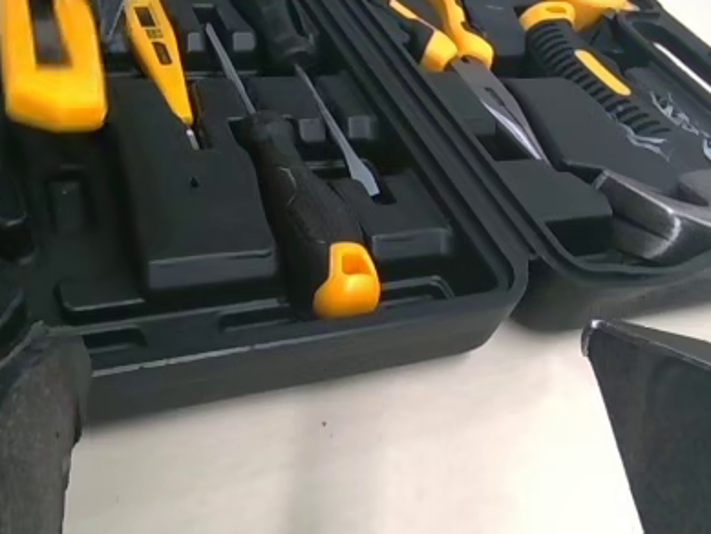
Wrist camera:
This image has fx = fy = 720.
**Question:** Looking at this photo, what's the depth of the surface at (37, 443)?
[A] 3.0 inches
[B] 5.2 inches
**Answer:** A

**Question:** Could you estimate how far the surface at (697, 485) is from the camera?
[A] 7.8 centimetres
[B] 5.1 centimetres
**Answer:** A

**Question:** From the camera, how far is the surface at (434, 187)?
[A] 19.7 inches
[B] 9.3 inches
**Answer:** B

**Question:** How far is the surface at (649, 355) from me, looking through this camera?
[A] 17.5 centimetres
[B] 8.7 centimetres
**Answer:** B

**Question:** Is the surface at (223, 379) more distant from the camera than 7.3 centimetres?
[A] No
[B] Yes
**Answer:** B

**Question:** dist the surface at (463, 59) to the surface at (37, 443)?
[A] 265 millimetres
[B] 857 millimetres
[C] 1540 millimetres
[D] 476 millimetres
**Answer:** A

